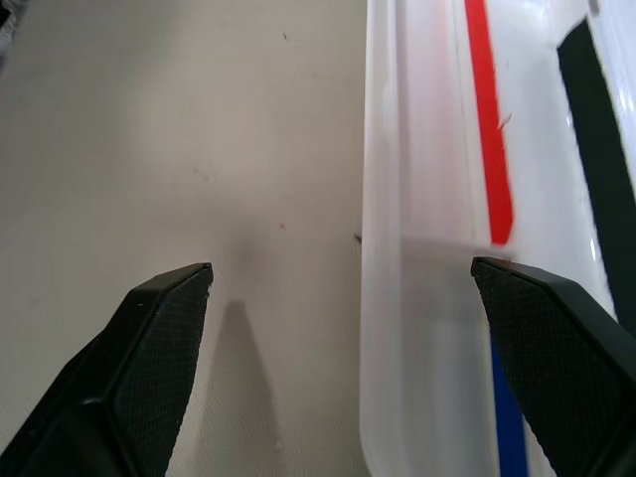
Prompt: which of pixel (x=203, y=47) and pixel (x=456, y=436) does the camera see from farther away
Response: Pixel (x=203, y=47)

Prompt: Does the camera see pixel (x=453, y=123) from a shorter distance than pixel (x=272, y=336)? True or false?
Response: False

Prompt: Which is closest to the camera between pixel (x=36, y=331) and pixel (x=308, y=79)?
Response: Pixel (x=36, y=331)

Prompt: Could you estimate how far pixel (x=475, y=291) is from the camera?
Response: 11.4 centimeters

